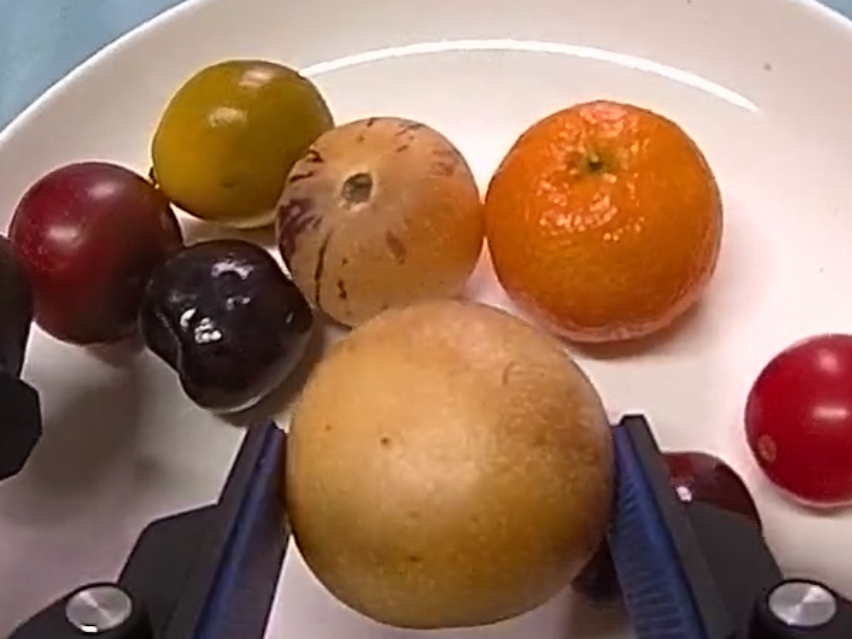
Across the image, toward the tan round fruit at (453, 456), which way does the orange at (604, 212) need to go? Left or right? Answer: left
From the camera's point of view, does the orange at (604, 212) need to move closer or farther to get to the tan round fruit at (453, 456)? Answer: closer
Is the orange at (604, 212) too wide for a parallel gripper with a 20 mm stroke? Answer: yep
